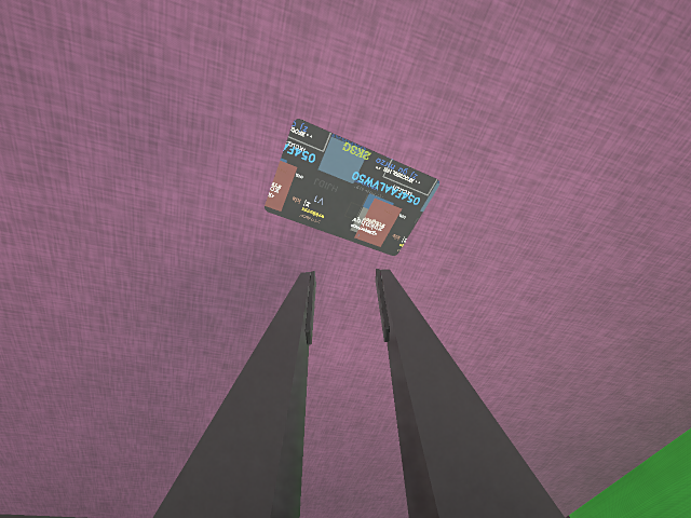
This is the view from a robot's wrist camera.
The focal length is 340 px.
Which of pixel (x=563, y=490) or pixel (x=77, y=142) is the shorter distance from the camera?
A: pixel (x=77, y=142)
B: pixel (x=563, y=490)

A

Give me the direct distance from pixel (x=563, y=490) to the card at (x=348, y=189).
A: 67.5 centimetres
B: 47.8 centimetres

B

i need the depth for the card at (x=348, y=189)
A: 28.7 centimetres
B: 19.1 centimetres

B

